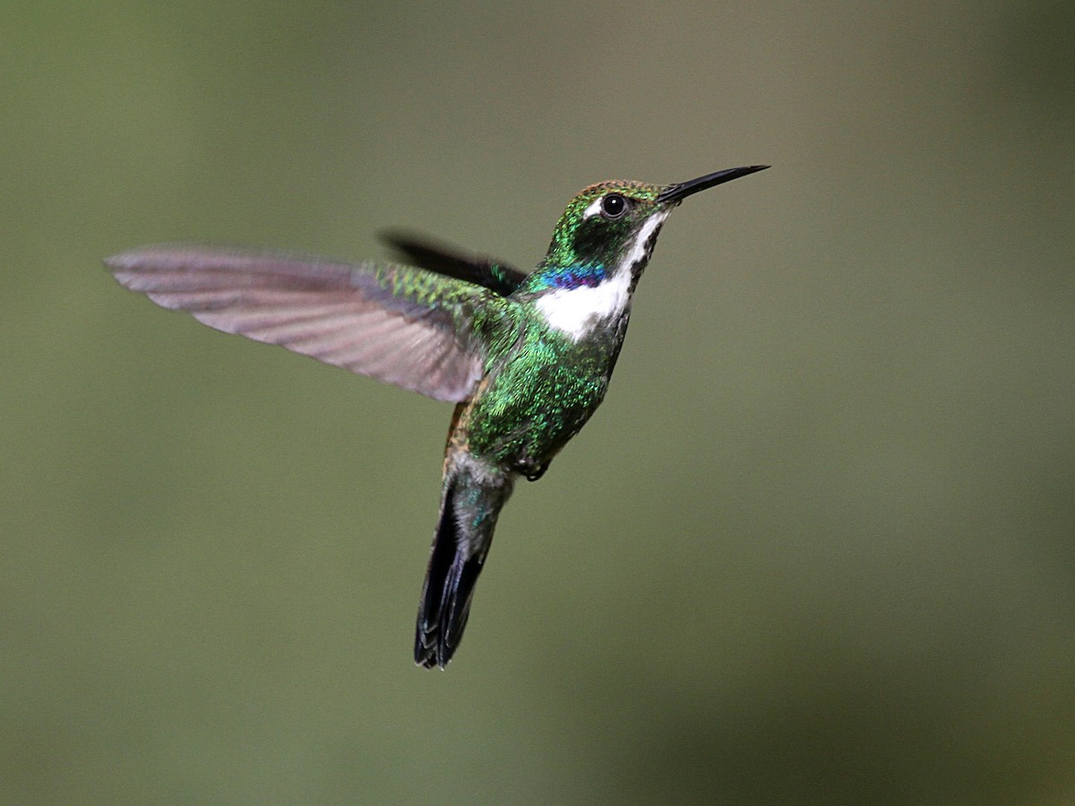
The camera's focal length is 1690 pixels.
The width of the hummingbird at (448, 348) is 7.5 cm.
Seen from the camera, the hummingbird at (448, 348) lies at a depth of 24.8 cm.
